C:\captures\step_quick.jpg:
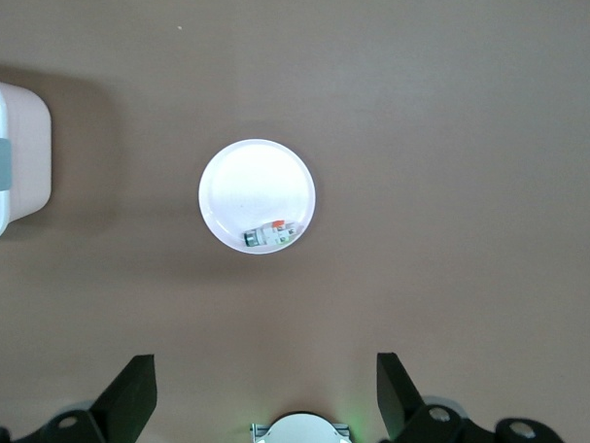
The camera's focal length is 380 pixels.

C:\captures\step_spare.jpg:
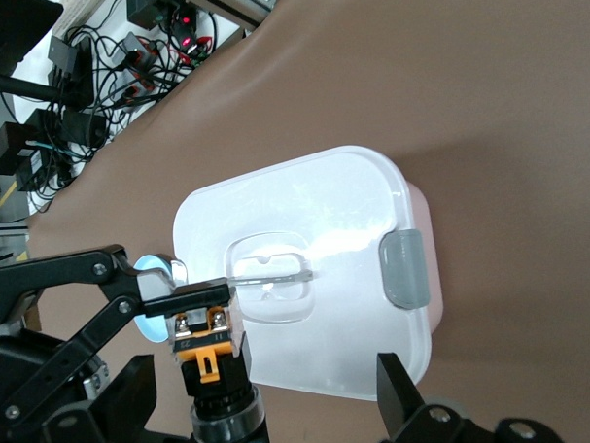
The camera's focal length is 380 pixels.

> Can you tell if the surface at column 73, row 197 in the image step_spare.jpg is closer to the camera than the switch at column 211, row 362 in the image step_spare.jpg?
Nope
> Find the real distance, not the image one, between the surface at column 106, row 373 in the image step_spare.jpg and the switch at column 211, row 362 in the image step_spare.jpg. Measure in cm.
Approximately 5.0 cm.
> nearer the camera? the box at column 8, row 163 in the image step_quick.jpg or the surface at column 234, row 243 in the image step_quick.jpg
That would be the box at column 8, row 163 in the image step_quick.jpg.
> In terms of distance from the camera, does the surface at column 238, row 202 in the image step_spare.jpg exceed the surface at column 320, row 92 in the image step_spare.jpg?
Nope
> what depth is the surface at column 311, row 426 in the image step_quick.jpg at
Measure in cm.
Roughly 67.9 cm from the viewpoint.
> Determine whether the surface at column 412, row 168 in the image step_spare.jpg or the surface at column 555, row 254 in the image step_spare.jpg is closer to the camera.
That's the surface at column 555, row 254 in the image step_spare.jpg.
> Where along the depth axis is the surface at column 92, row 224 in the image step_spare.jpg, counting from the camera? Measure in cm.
It's 97.8 cm away.
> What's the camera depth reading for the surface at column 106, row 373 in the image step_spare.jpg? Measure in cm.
Depth: 17.3 cm.
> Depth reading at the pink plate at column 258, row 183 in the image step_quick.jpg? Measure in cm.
Close to 60.6 cm.
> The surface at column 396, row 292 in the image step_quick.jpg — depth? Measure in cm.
It's about 65.2 cm away.
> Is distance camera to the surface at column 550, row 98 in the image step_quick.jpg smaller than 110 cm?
Yep
